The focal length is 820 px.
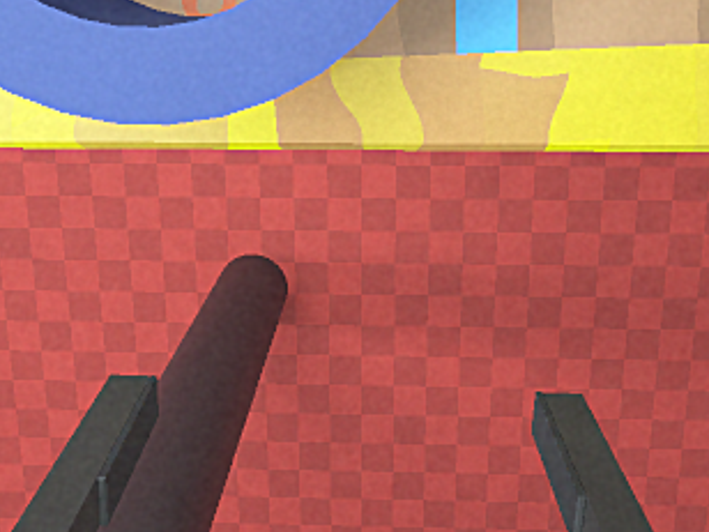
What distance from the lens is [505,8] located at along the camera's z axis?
178 mm

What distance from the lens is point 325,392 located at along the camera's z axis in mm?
1104

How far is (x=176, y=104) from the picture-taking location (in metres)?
0.14

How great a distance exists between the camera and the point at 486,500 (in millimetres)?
1148

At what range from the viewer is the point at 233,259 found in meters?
1.05

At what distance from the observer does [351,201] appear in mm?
1015

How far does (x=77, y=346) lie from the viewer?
43.19 inches

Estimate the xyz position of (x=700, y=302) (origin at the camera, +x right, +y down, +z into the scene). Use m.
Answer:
(0.439, 0.044, 1.041)

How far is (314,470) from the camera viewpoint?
1144 millimetres

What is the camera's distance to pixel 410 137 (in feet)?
0.62
